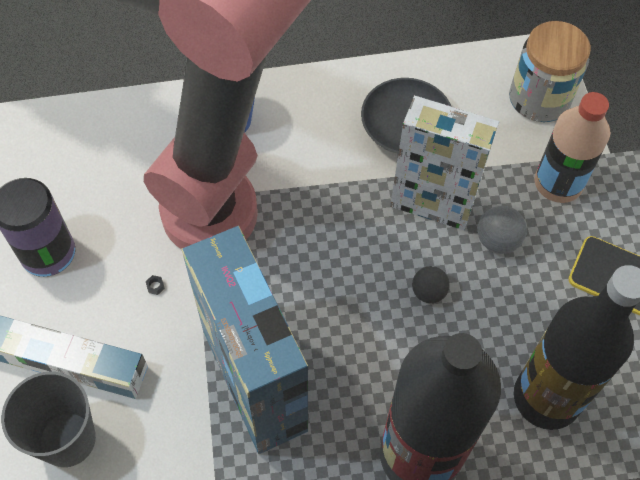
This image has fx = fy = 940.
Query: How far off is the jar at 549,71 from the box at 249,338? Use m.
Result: About 0.523 m.
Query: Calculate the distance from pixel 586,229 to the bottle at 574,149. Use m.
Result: About 0.128 m.
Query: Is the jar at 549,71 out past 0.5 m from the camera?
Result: Yes.
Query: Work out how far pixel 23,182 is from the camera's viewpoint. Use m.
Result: About 1.017 m.
